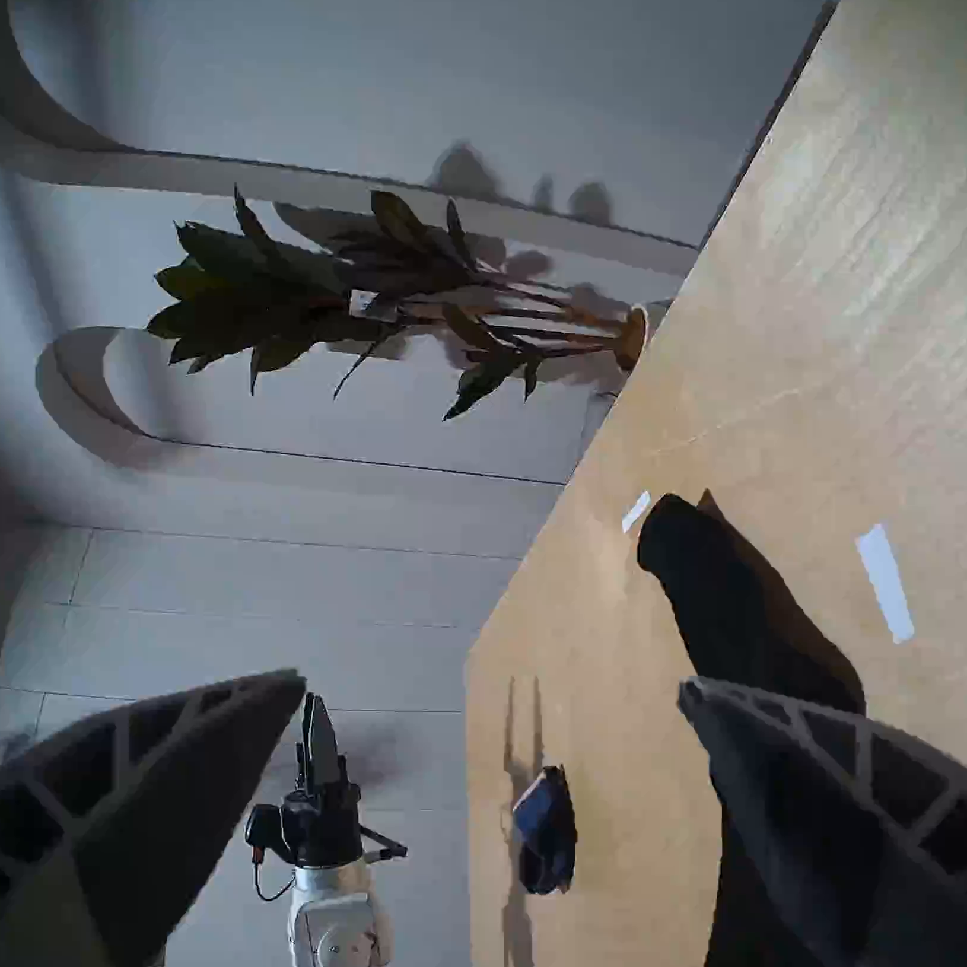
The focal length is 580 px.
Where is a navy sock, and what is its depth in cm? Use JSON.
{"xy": [540, 829], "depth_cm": 47.2}
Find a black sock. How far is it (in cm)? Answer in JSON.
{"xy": [724, 591], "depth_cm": 28.3}
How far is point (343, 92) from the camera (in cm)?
136.6
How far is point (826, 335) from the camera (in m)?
0.24
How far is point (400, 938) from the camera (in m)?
2.04
